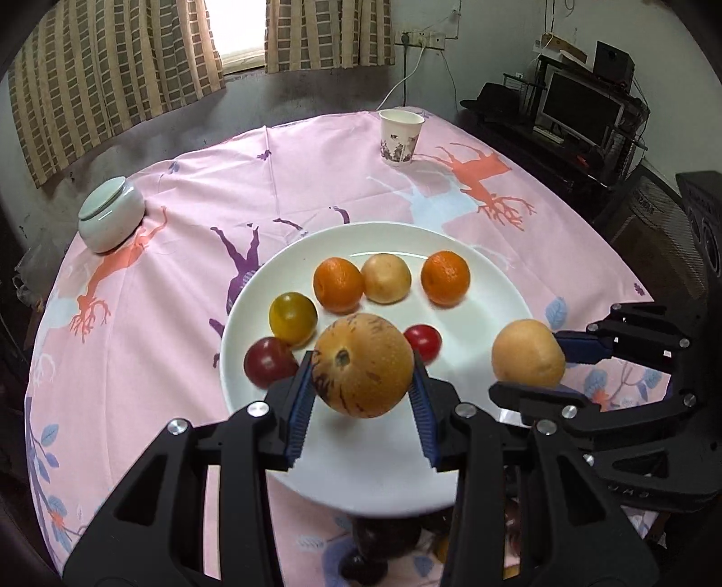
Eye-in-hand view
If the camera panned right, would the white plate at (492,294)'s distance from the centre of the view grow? No
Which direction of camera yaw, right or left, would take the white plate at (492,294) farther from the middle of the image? Left
